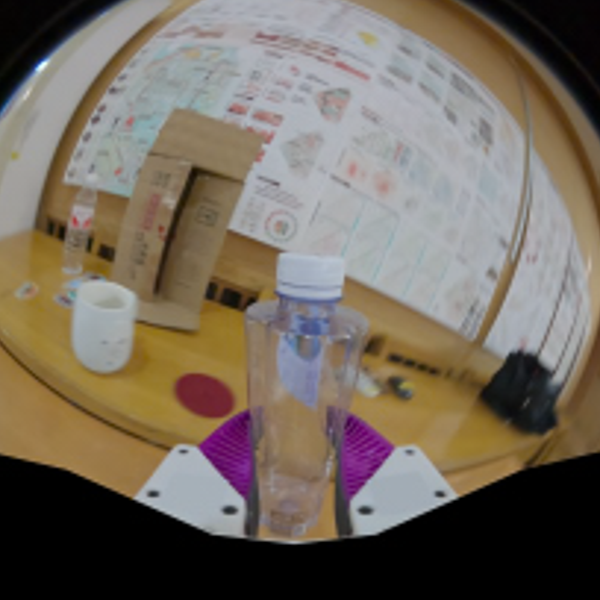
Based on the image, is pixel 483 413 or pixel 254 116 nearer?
pixel 254 116

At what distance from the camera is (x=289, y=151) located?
23.70 inches

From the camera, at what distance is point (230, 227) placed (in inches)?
25.03

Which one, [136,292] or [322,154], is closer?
[136,292]

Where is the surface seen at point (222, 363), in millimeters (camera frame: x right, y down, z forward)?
(-133, 107, 416)

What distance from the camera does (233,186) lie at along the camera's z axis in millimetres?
477

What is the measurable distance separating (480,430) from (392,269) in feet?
1.907

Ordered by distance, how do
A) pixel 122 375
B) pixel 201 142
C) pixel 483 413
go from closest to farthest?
pixel 122 375 < pixel 201 142 < pixel 483 413

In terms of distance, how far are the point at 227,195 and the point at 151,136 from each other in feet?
1.237

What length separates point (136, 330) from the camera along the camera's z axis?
0.374 metres

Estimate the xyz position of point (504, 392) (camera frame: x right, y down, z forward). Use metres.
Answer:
(0.808, 0.350, 0.708)

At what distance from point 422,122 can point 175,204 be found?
0.782m

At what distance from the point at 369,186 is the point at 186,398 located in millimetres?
676

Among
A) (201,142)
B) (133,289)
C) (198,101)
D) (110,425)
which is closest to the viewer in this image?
(110,425)

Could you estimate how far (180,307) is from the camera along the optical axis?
0.515 metres

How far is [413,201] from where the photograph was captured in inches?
27.30

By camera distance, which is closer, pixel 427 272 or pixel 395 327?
pixel 427 272

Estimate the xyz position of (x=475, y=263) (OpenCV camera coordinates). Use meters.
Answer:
(0.657, -0.145, 0.795)

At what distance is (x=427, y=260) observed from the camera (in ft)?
2.484

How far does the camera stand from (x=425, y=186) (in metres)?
0.685

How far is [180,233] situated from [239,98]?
43.4 centimetres

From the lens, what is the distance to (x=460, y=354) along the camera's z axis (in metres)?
0.921

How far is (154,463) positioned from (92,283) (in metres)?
0.240
